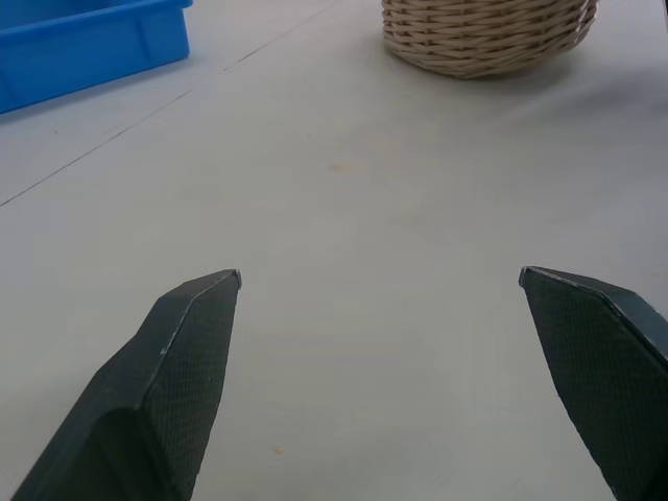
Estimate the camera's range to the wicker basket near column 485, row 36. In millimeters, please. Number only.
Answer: 329
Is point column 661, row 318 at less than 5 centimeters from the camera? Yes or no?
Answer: no
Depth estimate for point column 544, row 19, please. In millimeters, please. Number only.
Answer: 320
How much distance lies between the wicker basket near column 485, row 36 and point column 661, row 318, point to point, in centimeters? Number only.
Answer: 32.8
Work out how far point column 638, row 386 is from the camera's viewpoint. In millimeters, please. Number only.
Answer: 63
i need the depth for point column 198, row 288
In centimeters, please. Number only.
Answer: 8.0
